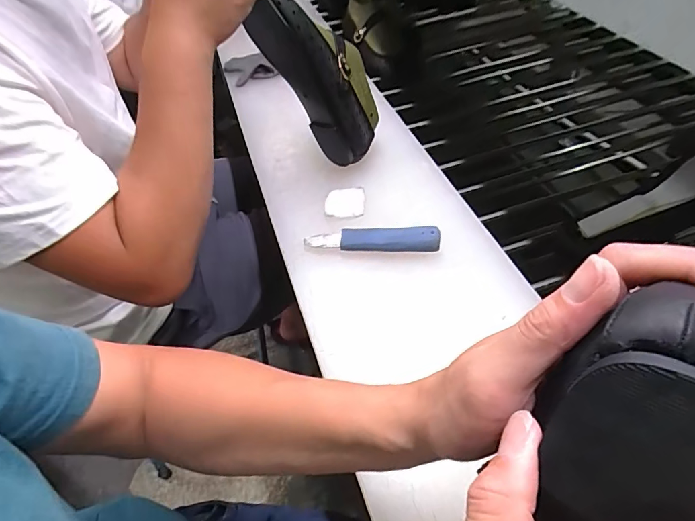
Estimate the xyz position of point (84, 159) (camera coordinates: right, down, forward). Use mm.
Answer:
(-233, -89, 396)

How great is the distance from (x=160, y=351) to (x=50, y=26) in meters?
0.377

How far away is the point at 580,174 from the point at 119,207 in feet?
3.131

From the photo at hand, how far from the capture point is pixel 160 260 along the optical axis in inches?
16.18

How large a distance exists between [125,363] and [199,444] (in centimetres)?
8.0

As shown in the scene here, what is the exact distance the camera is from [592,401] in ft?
0.512

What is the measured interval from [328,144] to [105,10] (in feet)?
1.289

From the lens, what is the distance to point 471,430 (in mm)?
200

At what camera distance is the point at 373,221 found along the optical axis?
564 millimetres

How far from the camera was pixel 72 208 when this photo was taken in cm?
36.9

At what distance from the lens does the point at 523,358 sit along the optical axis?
0.187 metres

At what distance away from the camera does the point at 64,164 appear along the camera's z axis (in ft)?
1.214

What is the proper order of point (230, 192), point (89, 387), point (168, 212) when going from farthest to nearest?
point (230, 192) > point (168, 212) > point (89, 387)

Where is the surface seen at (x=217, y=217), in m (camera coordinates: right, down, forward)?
(-0.231, -0.076, 0.799)

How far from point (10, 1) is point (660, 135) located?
1.175 m

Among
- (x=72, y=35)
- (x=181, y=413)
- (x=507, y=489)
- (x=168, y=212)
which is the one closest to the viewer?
(x=507, y=489)

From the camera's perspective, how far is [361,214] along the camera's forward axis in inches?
22.38

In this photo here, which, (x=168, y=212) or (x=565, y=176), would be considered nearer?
(x=168, y=212)

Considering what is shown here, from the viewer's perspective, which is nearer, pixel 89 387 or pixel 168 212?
pixel 89 387

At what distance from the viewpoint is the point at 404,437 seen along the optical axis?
243 mm

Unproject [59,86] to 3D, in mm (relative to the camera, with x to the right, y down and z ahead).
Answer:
(-260, -157, 403)

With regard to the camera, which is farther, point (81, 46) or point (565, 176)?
point (565, 176)

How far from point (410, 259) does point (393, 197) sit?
3.65 inches
